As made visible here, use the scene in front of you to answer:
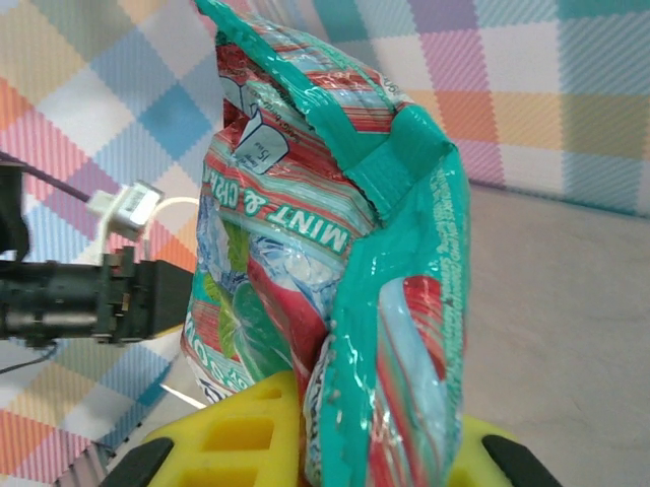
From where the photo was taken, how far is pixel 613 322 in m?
0.44

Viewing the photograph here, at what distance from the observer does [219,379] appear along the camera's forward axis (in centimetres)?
10.9

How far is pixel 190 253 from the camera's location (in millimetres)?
704

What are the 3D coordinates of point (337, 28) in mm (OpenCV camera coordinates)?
(27, -340, 624)

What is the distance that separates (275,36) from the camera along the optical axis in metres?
0.09

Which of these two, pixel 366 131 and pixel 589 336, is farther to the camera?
pixel 589 336

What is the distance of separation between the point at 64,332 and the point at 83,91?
0.39m

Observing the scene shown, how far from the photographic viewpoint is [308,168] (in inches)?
3.25

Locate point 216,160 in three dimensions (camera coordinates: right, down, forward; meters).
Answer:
(-0.024, -0.019, 0.092)

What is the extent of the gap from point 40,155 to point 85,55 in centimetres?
14.6

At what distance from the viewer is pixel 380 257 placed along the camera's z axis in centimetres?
6.4

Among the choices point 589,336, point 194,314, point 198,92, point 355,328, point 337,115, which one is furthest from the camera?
point 198,92

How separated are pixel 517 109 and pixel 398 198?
0.54 m

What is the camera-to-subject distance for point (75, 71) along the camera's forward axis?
520mm

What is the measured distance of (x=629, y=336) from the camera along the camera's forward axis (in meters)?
0.43

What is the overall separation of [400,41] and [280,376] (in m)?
0.59

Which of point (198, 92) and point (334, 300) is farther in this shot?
point (198, 92)

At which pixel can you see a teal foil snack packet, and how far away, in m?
(335, 234), 0.076 m
